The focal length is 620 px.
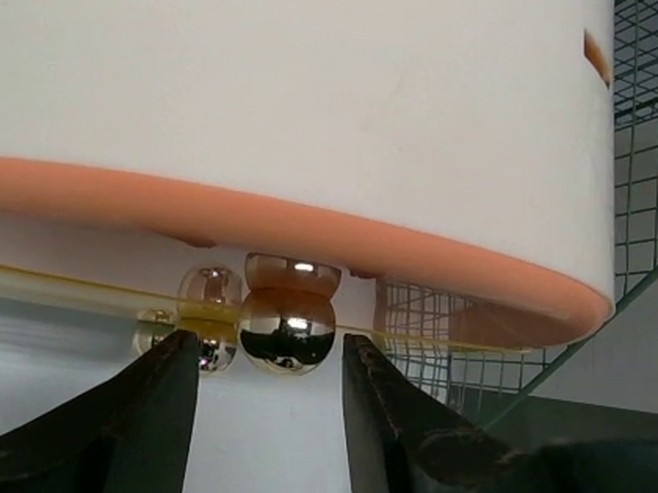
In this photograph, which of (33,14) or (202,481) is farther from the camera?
(202,481)

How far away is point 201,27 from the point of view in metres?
0.10

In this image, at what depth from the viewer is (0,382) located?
29.5cm

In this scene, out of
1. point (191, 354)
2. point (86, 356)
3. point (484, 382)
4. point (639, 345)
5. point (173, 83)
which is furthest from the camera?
point (484, 382)

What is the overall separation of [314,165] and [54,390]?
0.862 ft

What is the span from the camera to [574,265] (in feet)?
0.44

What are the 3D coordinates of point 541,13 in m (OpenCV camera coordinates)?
(0.044, -0.049, 0.134)

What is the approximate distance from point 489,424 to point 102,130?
1.064 ft

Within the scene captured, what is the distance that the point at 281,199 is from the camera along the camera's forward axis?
0.10 metres

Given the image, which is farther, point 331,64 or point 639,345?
point 639,345

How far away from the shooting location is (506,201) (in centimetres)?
11.9

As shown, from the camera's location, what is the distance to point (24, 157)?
9.2cm

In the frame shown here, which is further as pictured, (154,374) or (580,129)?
(580,129)

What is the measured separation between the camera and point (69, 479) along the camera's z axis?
6.2 centimetres

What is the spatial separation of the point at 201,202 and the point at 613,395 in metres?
0.27

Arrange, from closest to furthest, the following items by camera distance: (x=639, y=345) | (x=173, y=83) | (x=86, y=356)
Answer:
(x=173, y=83), (x=639, y=345), (x=86, y=356)

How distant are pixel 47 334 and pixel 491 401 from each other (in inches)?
10.07

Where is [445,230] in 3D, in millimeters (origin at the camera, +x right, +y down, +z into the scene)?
(20, -3, 110)

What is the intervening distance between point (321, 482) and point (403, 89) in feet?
1.00

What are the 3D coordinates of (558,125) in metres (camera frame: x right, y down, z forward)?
(0.048, -0.025, 0.134)

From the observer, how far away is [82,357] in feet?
1.03

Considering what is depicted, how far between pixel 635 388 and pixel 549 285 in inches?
7.57

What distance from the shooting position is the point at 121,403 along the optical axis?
3.69 inches
